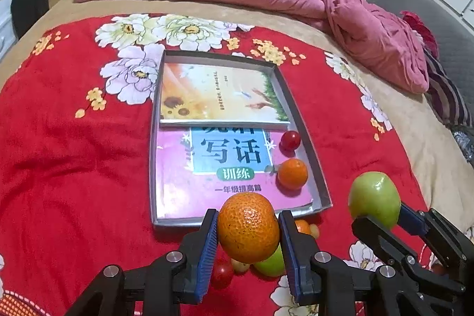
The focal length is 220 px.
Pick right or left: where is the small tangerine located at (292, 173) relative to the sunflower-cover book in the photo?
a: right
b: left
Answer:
a
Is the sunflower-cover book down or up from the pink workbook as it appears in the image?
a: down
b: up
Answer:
b
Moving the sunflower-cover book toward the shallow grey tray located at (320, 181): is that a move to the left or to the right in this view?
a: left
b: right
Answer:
b
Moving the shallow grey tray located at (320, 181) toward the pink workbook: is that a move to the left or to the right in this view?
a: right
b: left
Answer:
b
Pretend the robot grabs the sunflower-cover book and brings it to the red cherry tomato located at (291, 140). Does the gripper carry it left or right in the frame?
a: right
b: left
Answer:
a
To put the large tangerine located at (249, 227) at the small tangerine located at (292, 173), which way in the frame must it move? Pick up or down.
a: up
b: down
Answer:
a
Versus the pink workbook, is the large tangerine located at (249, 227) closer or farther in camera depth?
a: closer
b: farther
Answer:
a
